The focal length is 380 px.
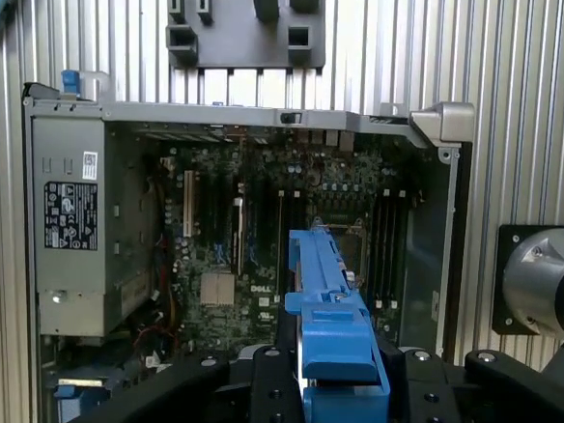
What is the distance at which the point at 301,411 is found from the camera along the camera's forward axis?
89 millimetres

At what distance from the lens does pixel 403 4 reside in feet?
1.635

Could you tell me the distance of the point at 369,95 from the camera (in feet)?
1.662

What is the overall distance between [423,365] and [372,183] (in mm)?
412

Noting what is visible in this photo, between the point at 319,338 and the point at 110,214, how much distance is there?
323mm

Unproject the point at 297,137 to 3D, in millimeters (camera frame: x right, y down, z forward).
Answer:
(20, -93, 483)

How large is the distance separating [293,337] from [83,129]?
314mm

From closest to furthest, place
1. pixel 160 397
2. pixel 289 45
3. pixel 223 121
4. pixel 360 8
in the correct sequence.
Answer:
pixel 160 397 < pixel 223 121 < pixel 289 45 < pixel 360 8

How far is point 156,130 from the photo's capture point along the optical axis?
0.398 metres

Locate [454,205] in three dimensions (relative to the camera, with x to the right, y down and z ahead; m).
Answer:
(0.164, -0.006, 0.359)

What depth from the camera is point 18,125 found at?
20.44 inches

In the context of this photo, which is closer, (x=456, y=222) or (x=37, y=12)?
(x=456, y=222)

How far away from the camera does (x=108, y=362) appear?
433 mm

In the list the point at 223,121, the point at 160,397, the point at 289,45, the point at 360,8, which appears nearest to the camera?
the point at 160,397

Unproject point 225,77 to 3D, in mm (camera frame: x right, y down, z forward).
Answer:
(-75, -178, 509)

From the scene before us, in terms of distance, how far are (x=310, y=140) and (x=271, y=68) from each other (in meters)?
0.112

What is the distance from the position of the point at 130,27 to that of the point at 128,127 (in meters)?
0.200

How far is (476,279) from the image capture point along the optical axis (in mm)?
537

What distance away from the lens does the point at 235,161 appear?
506mm

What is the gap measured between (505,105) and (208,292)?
476 mm

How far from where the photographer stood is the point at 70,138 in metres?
0.357

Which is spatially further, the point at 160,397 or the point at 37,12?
the point at 37,12

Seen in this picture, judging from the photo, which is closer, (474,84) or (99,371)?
(99,371)
